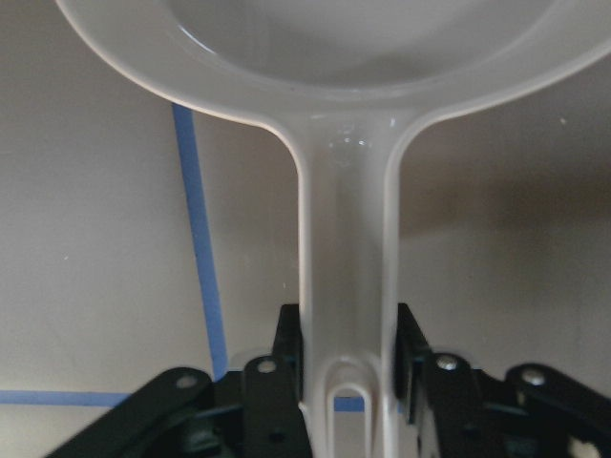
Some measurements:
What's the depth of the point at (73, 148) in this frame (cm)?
23.2
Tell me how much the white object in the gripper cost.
I can't tell its price from the photo.
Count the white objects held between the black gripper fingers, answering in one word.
One
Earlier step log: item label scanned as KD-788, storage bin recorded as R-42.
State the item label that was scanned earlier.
The label was KD-788.
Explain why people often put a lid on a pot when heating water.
A lid keeps heat and steam in, so the water boils faster.
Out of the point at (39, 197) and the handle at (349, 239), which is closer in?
handle at (349, 239)
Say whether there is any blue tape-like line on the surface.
Yes, there are blue lines on the surface.
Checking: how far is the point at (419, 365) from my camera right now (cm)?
11.5
